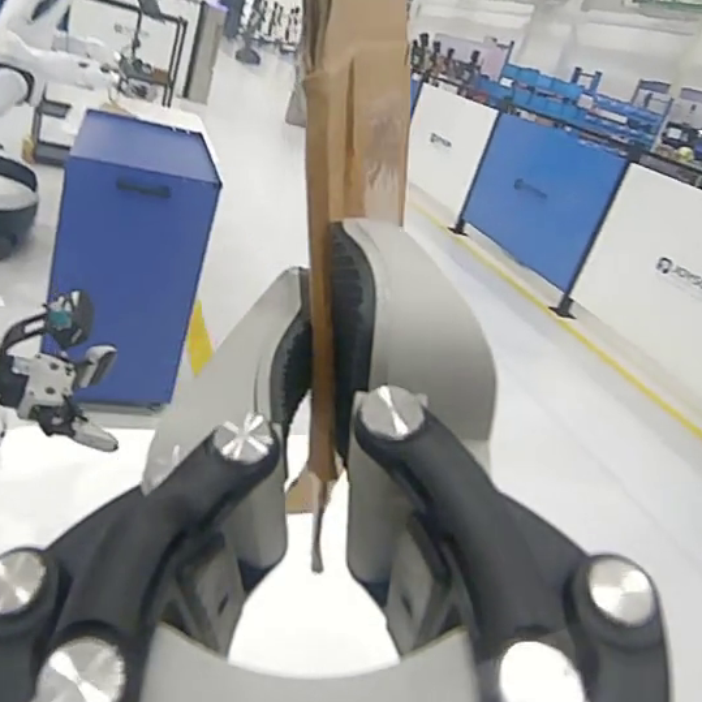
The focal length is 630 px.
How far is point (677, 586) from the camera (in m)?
2.09
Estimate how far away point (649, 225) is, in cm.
377.9
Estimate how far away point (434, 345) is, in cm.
10.0
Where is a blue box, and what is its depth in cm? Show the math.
Location: (143, 186)
Endpoints: (54, 246), (199, 278)
Apparent size = √((199 - 54)² + (278 - 246)²) = 148 px
Real size ≈ 40.5 cm
Depth = focal length · real size / apparent size = 630 · 40.5 / 148 = 172.4 cm
